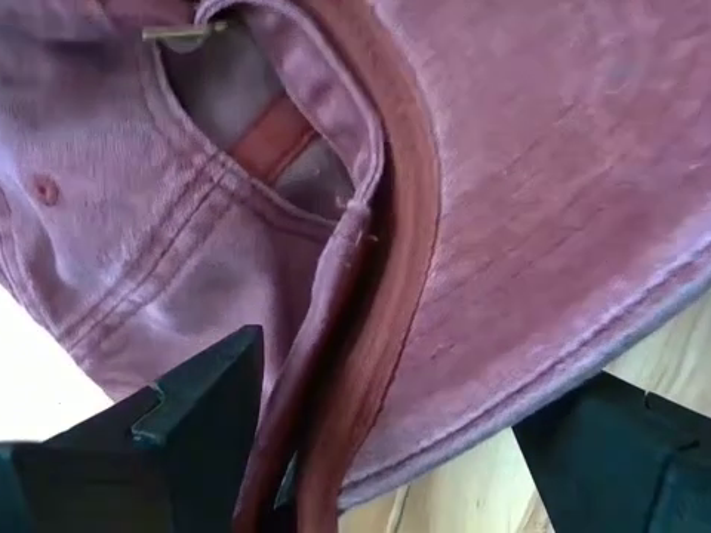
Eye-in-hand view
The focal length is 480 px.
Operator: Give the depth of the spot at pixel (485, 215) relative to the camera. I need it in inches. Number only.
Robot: 3.6
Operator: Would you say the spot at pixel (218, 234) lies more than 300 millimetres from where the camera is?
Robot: No
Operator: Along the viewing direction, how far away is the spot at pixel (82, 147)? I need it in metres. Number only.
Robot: 0.136
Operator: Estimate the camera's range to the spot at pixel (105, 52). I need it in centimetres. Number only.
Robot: 13.2
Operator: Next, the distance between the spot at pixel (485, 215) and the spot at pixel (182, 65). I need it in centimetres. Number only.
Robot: 9.3
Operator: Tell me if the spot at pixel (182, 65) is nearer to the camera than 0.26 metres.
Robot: Yes
